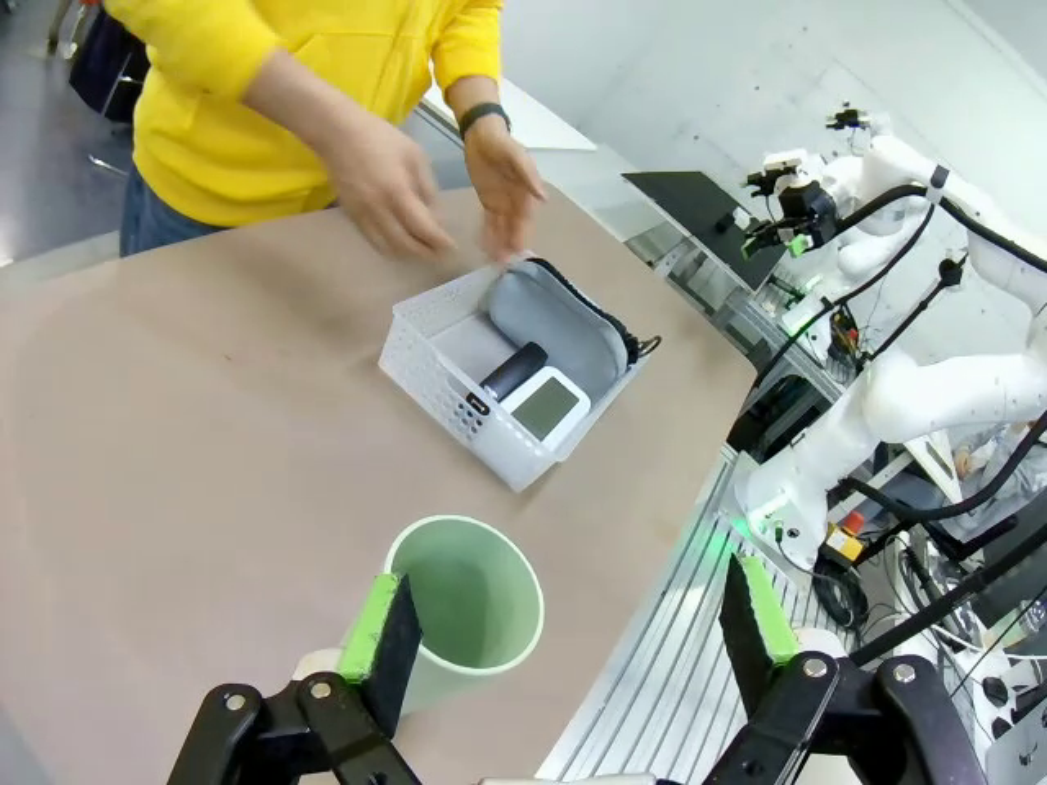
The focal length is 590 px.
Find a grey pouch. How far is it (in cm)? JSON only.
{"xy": [535, 306], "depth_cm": 70.4}
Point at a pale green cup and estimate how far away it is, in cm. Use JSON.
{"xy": [475, 584], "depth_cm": 34.3}
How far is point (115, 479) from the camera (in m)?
0.365
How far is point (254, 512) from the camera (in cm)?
41.7
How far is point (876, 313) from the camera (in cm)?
278.3
